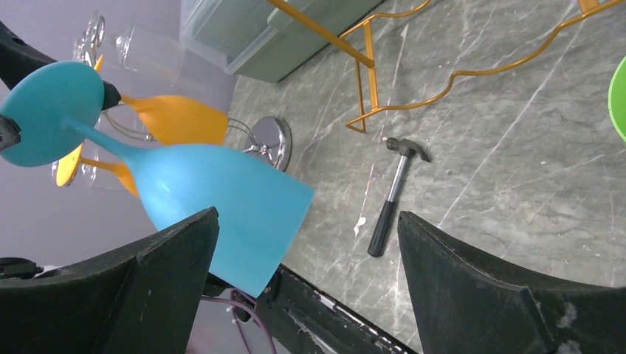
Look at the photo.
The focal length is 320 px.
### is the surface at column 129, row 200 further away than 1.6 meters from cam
no

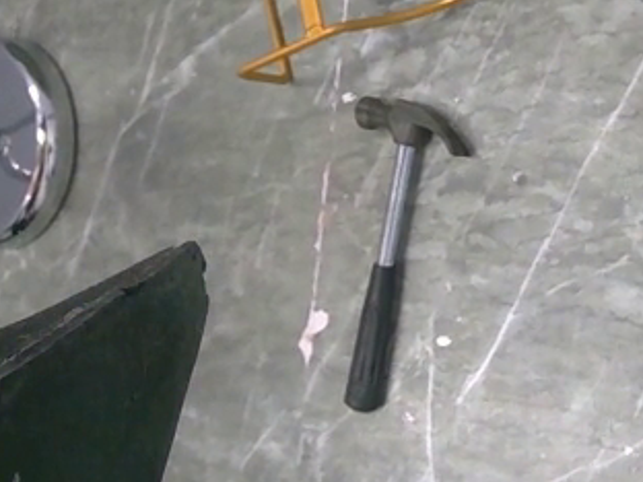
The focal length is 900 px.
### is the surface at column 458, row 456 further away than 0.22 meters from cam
yes

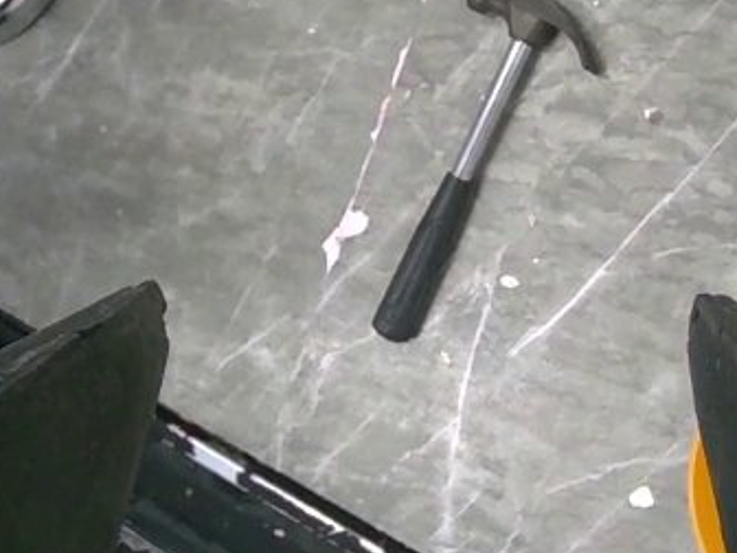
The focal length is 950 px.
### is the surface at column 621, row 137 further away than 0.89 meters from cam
no

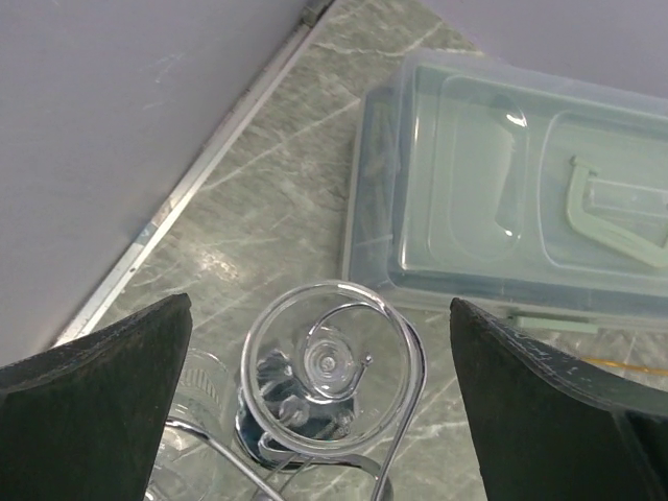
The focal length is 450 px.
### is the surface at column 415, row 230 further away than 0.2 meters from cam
yes

